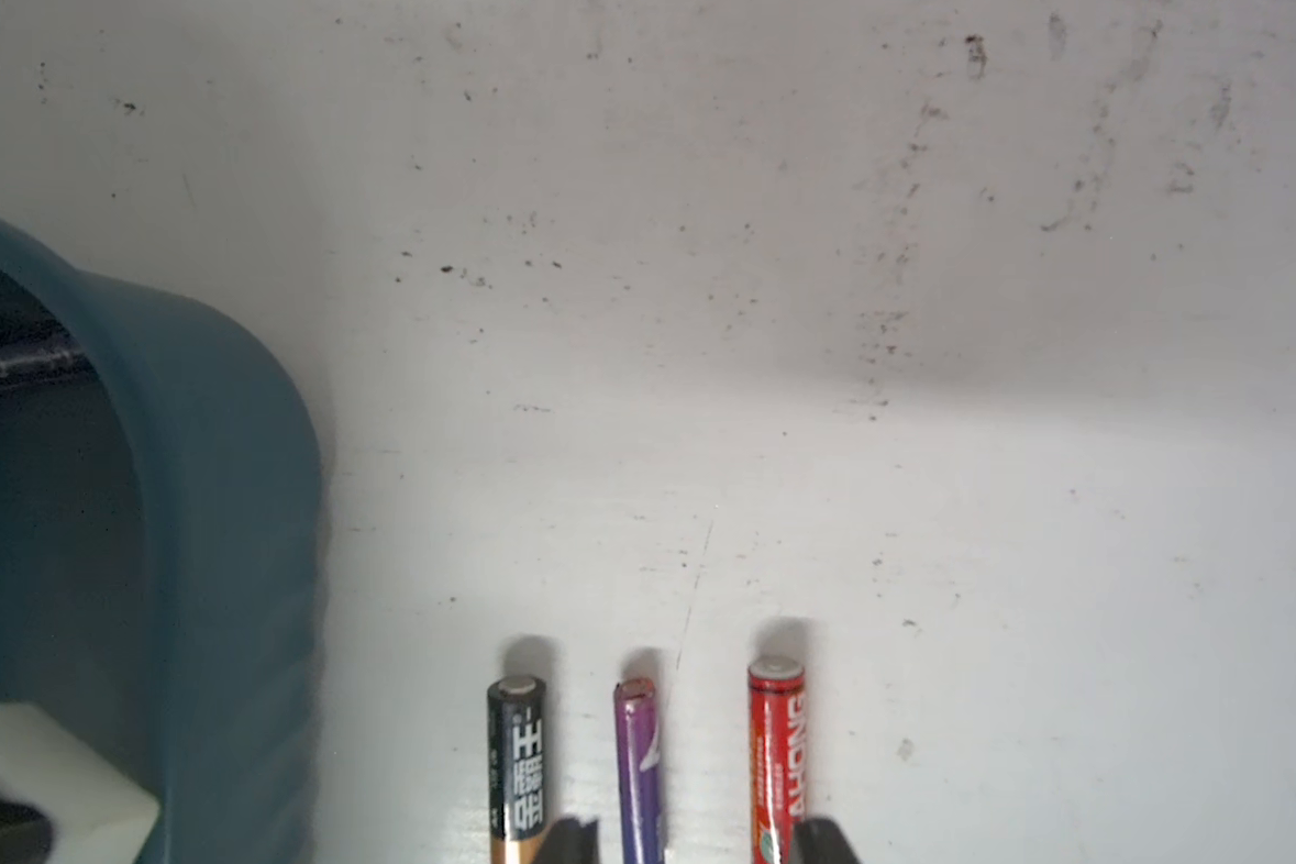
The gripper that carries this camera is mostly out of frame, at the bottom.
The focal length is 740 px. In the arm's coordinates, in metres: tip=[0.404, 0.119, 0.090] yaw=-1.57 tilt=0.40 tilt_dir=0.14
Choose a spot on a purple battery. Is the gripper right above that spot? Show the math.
Purple battery: at (638, 775)
Going straight down, the gripper lands at: (700, 639)
Offset right in the image ≈ -0.014 m
Offset up in the image ≈ -0.028 m
Image right, in the arm's axes = (cos(yaw), sin(yaw)) = (cos(-1.57), sin(-1.57)) = (0.001, -1.000)
Image up, in the arm's axes = (-sin(yaw), cos(yaw)) = (1.000, 0.001)
Move = offset right × image right + offset up × image up = -0.014 × (0.001, -1.000) + (-0.028) × (1.000, 0.001) = (-0.028, 0.014) m
New position = tip + move = (0.404, 0.119) + (-0.028, 0.014) = (0.376, 0.133) m
Length of the move = √((-0.028)² + 0.014²) = 0.031 m
Lined up (within 0.02 m)? 0.031 ≥ 0.02, so no
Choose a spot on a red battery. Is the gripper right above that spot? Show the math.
Red battery: at (775, 764)
Going straight down, the gripper lands at: (700, 639)
Offset right in the image ≈ 0.017 m
Offset up in the image ≈ -0.023 m
Image right, in the arm's axes = (cos(yaw), sin(yaw)) = (cos(-1.57), sin(-1.57)) = (0.001, -1.000)
Image up, in the arm's axes = (-sin(yaw), cos(yaw)) = (1.000, 0.001)
Move = offset right × image right + offset up × image up = 0.017 × (0.001, -1.000) + (-0.023) × (1.000, 0.001) = (-0.023, -0.017) m
New position = tip + move = (0.404, 0.119) + (-0.023, -0.017) = (0.381, 0.102) m
Length of the move = √((-0.023)² + (-0.017)²) = 0.029 m
Lined up (within 0.02 m)? 0.029 ≥ 0.02, so no
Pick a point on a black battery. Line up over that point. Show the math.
Black battery: at (517, 775)
Going straight down, the gripper lands at: (700, 639)
Offset right in the image ≈ -0.042 m
Offset up in the image ≈ -0.027 m
Image right, in the arm's axes = (cos(yaw), sin(yaw)) = (cos(-1.57), sin(-1.57)) = (0.001, -1.000)
Image up, in the arm's axes = (-sin(yaw), cos(yaw)) = (1.000, 0.001)
Move = offset right × image right + offset up × image up = -0.042 × (0.001, -1.000) + (-0.027) × (1.000, 0.001) = (-0.027, 0.042) m
New position = tip + move = (0.404, 0.119) + (-0.027, 0.042) = (0.377, 0.161) m
Length of the move = √((-0.027)² + 0.042²) = 0.050 m
Lined up before moving (within 0.02 m)? 0.050 ≥ 0.02, so no
